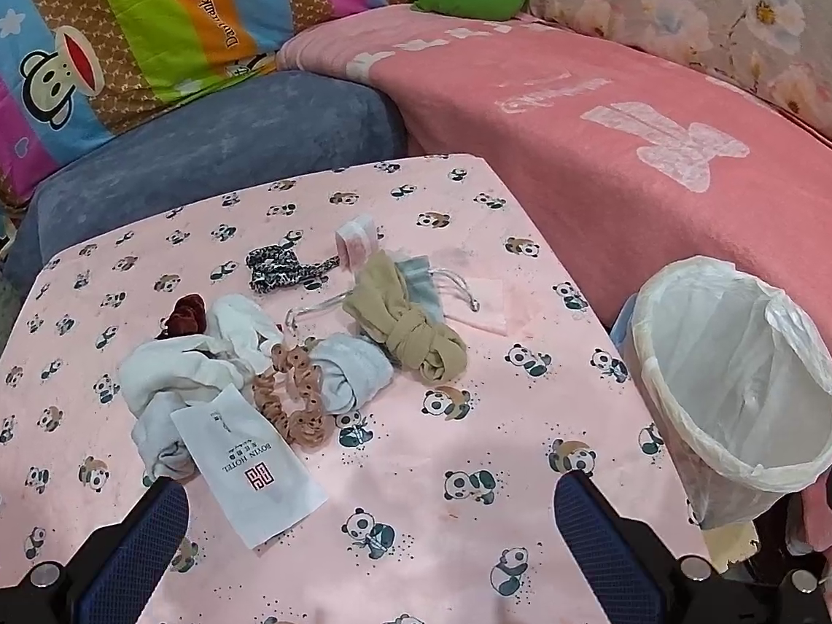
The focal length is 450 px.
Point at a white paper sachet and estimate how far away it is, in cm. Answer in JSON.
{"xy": [262, 487], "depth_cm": 28.0}
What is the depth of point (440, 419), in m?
0.316
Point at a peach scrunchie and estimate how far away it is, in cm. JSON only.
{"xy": [307, 428], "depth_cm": 30.2}
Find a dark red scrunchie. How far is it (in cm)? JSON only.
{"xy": [189, 319], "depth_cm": 34.6}
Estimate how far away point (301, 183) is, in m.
0.544
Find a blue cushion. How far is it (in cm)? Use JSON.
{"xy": [278, 125], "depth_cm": 72.5}
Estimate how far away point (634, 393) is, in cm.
30.6
